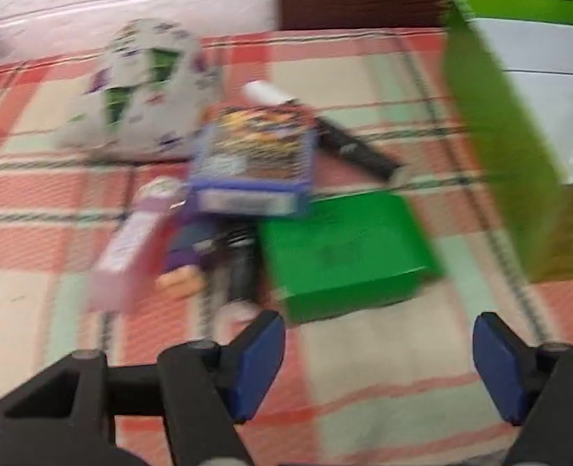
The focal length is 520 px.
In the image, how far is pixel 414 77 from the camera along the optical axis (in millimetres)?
363

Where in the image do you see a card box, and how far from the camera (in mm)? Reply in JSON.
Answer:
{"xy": [253, 163], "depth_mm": 241}

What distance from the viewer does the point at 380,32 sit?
16.60 inches

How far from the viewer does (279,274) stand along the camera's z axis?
214 mm

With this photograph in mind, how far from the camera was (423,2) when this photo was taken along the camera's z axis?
42.5 cm

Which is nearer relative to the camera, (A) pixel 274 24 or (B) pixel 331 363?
(B) pixel 331 363

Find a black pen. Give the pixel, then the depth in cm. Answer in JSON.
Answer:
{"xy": [359, 152], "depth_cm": 28.4}

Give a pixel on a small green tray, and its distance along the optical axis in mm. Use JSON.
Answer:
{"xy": [348, 253], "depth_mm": 219}

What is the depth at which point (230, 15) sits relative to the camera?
1.460ft

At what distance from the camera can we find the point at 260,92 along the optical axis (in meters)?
0.334

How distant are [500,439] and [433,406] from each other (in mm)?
29

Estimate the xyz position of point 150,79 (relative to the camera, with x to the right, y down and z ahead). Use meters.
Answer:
(-0.084, -0.090, 0.299)

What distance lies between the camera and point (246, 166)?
239 millimetres

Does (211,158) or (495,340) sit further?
(211,158)

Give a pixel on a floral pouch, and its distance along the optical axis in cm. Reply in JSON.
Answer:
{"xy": [146, 93], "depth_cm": 29.1}

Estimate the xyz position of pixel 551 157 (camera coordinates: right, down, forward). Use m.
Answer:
(0.105, -0.030, 0.188)

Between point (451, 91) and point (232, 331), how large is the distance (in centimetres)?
22.5

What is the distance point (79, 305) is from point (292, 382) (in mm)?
108

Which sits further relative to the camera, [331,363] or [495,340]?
[331,363]

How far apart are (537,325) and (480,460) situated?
7.1cm

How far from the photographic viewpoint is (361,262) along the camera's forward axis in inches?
8.48

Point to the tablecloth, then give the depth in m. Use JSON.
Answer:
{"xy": [391, 422], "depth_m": 0.186}

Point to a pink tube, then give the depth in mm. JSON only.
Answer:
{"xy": [129, 253], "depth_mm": 234}
